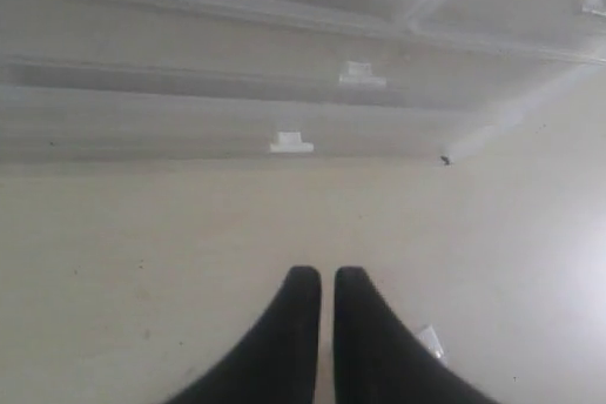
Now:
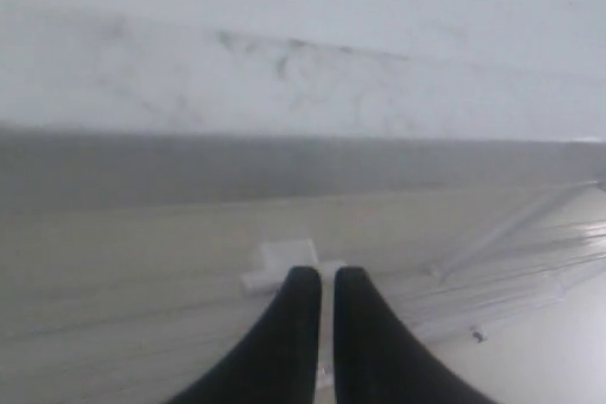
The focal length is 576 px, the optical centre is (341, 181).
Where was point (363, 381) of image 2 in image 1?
on the gripper
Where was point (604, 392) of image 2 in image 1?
[553, 228]
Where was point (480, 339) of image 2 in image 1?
[447, 163]
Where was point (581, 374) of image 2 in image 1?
[535, 209]
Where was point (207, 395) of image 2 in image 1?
on the gripper
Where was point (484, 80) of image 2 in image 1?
out of view
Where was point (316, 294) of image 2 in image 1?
on the gripper
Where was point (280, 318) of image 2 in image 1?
on the gripper
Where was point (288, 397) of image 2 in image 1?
on the gripper
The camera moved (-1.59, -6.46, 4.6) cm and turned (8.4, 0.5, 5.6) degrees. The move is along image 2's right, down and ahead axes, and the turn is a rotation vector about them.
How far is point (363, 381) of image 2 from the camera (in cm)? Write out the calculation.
Match in image 1: it moves with the camera, so can't triangulate
Estimated depth ≈ 7.5 cm
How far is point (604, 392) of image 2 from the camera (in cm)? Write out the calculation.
Match in image 1: (553, 228)
Lens distortion: small
With the camera's turn undone = (553, 228) rotated by (-8.4, -0.5, -5.6) degrees = (559, 293)
Disparity in y = 293 - 392 = -99 px
Pixels from centre = 293 - 181 = 112 px
Depth = (focal length · move down - pixels from centre · move ahead) / disparity = (576 · (-6.46) - 112 · 4.6) / (-99) = (-3720.96 - 515.2) / (-99) = -4236.16 / (-99) = 42.8 cm
